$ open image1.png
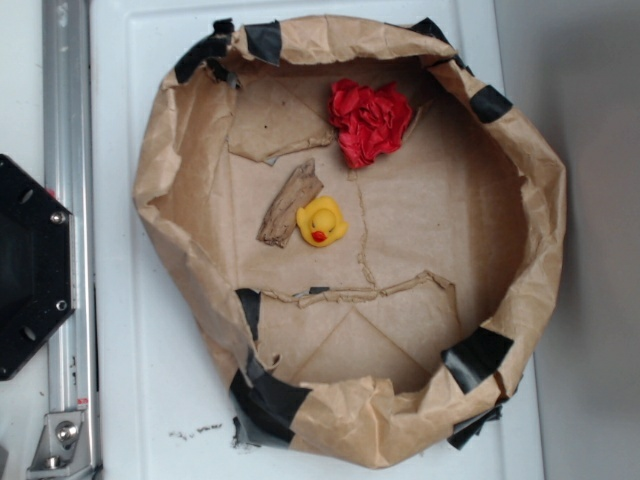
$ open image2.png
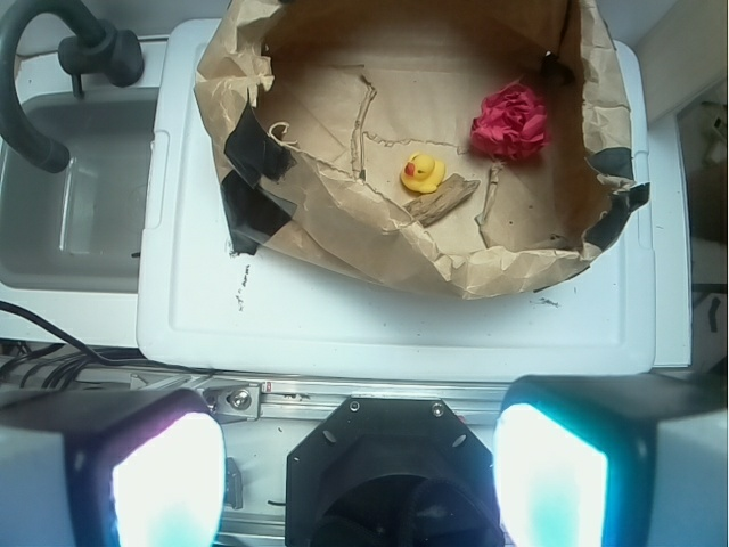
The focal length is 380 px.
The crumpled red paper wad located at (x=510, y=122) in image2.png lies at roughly 26.5 cm from the camera.
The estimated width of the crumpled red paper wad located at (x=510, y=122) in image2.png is 5.1 cm.
